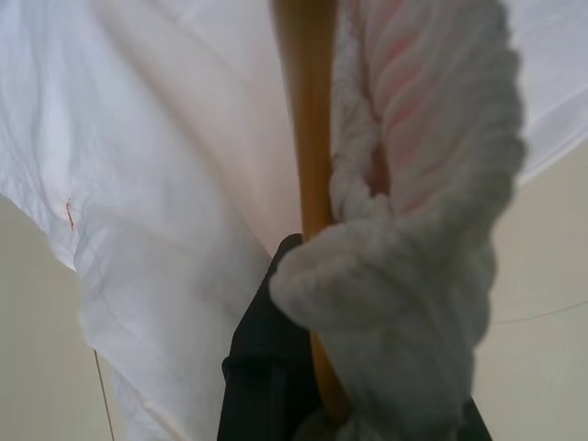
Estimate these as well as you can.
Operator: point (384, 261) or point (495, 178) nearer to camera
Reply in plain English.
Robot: Pretty sure it's point (384, 261).
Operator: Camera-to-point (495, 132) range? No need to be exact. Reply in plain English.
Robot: Around 11 centimetres.
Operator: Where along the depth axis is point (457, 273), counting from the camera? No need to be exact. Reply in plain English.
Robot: Looks like 9 centimetres.
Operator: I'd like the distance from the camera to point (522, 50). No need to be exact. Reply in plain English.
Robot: It's 12 centimetres away.
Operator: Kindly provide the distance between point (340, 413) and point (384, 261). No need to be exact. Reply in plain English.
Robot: Roughly 3 centimetres in a straight line.
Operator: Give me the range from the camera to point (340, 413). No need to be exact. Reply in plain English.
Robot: About 7 centimetres from the camera.
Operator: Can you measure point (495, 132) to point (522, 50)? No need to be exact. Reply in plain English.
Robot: Looks like 4 centimetres.
